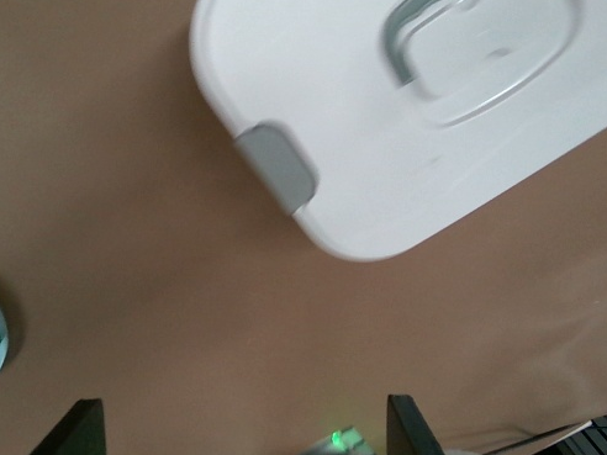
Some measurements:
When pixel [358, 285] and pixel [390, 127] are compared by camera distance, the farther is pixel [358, 285].
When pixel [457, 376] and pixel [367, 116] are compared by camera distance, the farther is pixel [457, 376].
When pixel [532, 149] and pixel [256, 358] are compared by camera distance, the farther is pixel [256, 358].
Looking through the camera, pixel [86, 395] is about 56cm away.
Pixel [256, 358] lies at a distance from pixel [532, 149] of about 39cm.
